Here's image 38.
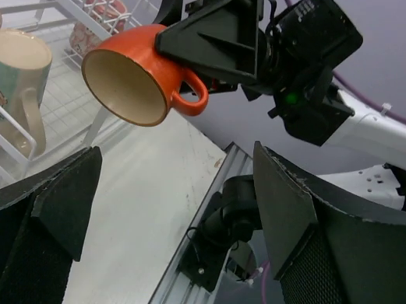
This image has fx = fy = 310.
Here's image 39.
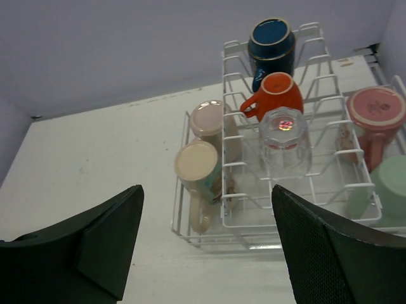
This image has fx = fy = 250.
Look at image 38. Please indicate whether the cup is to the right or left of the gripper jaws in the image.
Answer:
left
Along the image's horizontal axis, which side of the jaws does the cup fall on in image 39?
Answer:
right
